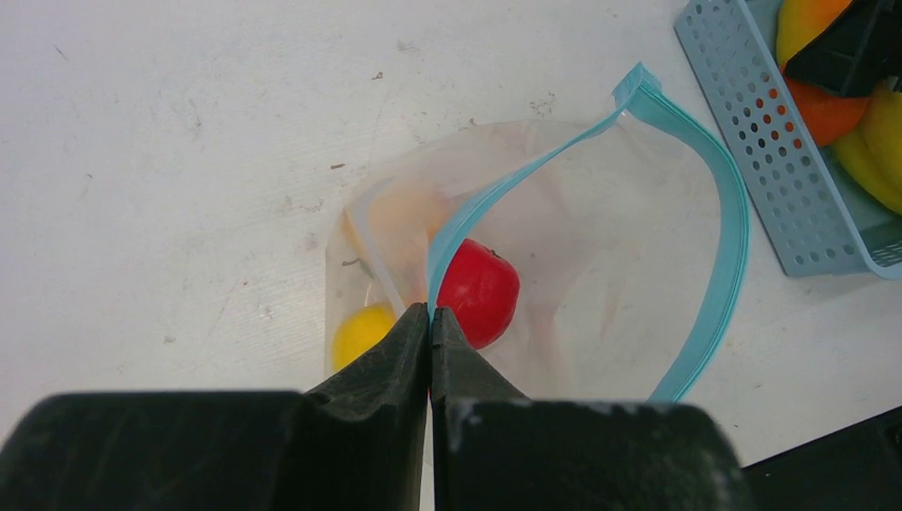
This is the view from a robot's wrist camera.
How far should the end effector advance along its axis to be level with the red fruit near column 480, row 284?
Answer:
The remaining forward travel before the fingers are even with the red fruit near column 480, row 284 is 10.3 cm.
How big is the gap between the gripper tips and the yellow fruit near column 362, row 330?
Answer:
The yellow fruit near column 362, row 330 lies roughly 18.3 cm from the fingertips.
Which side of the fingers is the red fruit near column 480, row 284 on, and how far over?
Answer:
The lateral shift required before the jaws line up with the red fruit near column 480, row 284 is 2.5 cm right.
